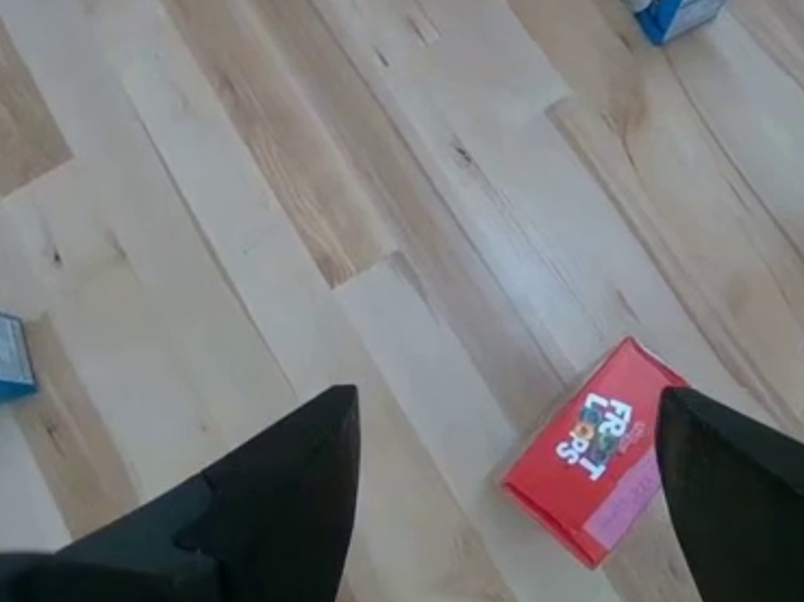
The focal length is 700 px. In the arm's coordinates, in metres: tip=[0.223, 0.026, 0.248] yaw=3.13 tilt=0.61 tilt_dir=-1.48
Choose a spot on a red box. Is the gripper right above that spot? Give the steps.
Red box: at (581, 479)
Going straight down, the gripper lands at: (503, 460)
Gap right in the image ~ 0.026 m
Gap up in the image ~ -0.010 m
Image right, in the arm's axes = (cos(yaw), sin(yaw)) = (cos(3.13), sin(3.13)) = (-1.000, 0.012)
Image up, in the arm's axes = (-sin(yaw), cos(yaw)) = (-0.012, -1.000)
Move = gap right * image right + gap up * image up = 0.026 * (-1.000, 0.012) + (-0.010) * (-0.012, -1.000) = (-0.026, 0.010) m
Target = tip + move = (0.223, 0.026) + (-0.026, 0.010) = (0.197, 0.036) m
Distance to move = sqrt((-0.026)**2 + 0.010**2) = 0.028 m
Lined up (within 0.02 m)? 0.028 >= 0.02, so no
